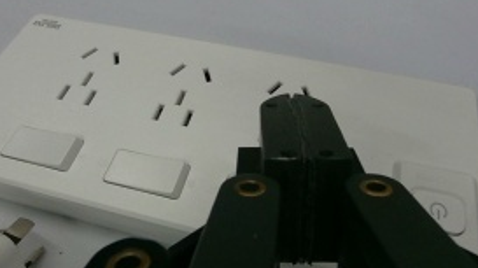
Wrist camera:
Determine whether the switch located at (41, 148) must move left or right to become horizontally centred in the image.
=> right
Would the power strip need to be nudged right or left to be horizontally centred in the image?
=> right
